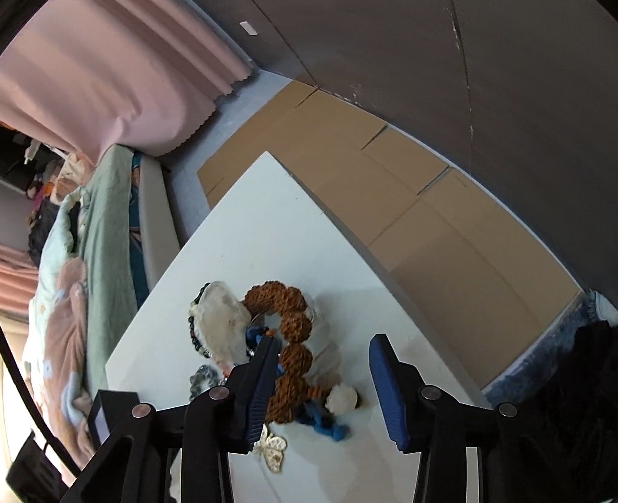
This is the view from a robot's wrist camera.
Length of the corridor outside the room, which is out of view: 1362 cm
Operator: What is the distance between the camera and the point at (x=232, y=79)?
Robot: 51.1 inches
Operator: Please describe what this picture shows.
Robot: A black gripper is positioned above a white surface holding a brown scrunchie-like item and other small accessories, with flattened cardboard on the floor, a pink curtain and a bed in the background.
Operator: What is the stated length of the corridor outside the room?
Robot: The stated length of the corridor is 1362 cm.
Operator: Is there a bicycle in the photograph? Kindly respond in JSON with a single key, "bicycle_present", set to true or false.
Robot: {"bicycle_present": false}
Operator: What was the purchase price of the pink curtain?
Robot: The photograph cannot reveal that.
